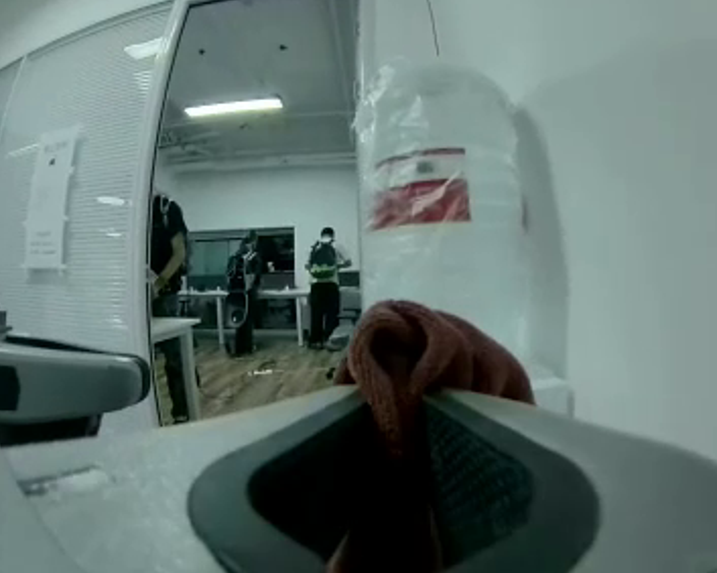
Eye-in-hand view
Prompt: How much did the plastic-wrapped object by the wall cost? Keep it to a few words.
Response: Can't tell from the photo.

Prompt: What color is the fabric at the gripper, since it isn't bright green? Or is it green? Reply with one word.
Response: Reddish-brown

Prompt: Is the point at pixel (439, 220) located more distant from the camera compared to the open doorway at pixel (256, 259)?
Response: No

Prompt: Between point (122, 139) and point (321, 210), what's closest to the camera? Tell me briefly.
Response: That's point (122, 139).

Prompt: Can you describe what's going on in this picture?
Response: In the foreground, a gripper is at a piece of knitted-looking, reddish-brown fabric, next to a large object wrapped in clear plastic against a white wall. Through an opening on the left, three people are standing in a room with white tables and a wood-look floor. A lit ceiling light hangs above them.

